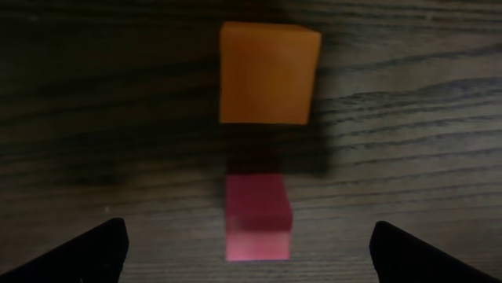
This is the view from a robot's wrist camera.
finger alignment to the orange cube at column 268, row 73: 1 centimetre right, 6 centimetres up
